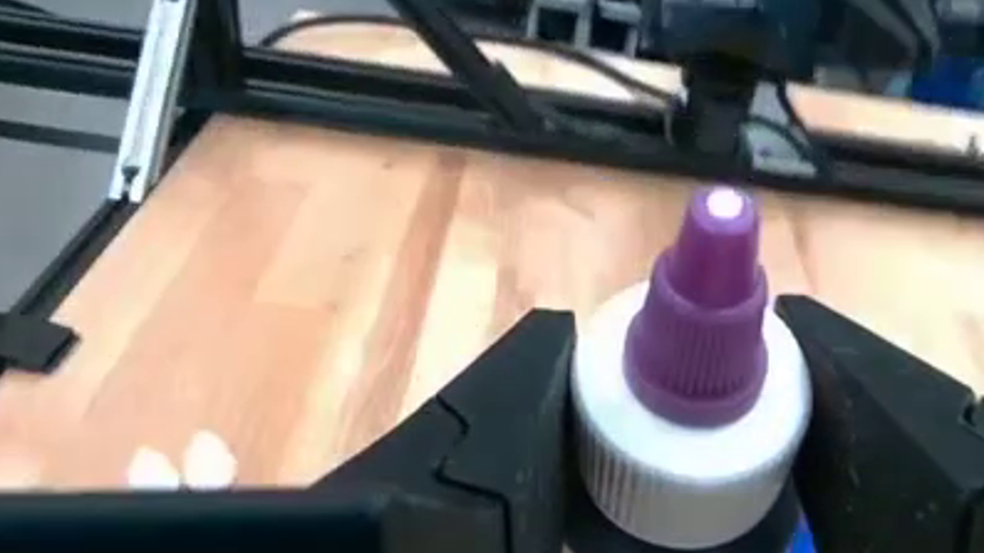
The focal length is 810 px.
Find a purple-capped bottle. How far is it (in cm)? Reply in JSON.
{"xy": [690, 380], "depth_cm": 8.2}
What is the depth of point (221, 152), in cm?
53.4
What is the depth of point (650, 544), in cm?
9.1
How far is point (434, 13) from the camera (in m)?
0.530
